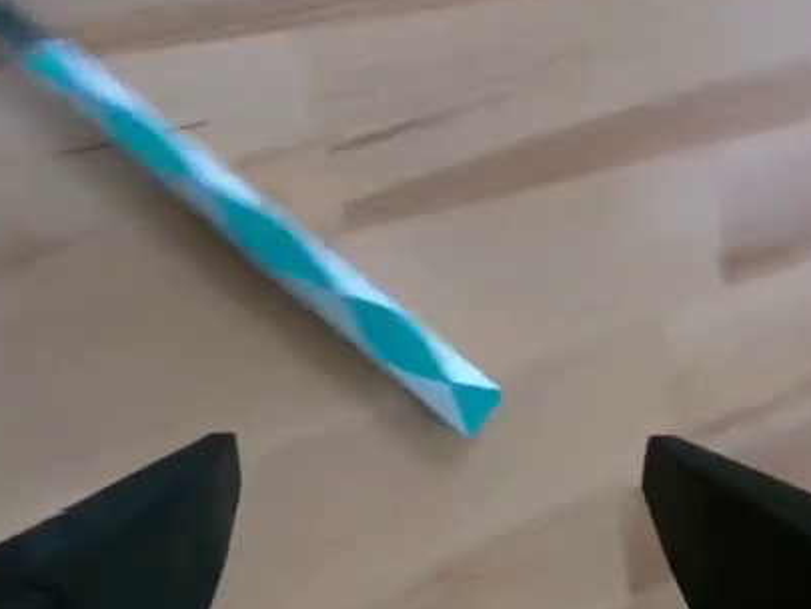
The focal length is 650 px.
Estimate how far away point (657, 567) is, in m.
0.215
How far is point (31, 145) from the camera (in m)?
0.119
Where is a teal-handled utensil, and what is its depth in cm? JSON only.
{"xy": [269, 229], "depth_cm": 13.6}
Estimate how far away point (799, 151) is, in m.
0.197
